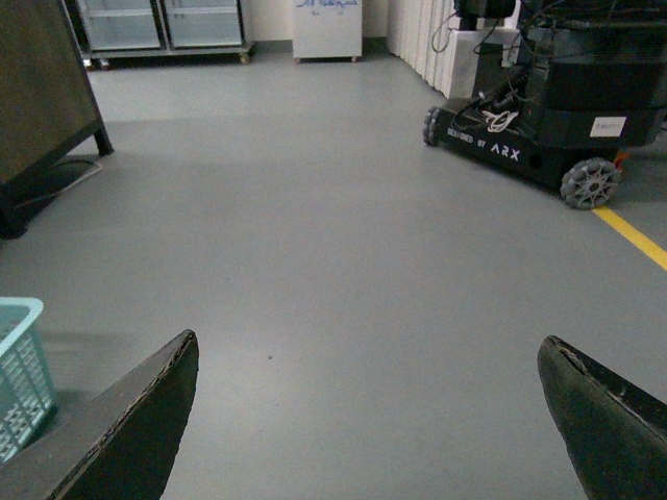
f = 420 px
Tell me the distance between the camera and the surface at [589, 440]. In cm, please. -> 8.3 cm.
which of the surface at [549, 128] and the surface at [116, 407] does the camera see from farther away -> The surface at [549, 128].
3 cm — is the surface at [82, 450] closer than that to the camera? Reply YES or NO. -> NO.
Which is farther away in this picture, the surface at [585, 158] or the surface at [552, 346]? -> The surface at [585, 158].
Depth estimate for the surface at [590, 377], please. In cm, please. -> 8.2 cm.
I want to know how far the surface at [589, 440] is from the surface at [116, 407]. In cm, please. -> 9.1 cm.
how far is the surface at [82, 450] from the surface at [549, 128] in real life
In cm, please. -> 127.5 cm.
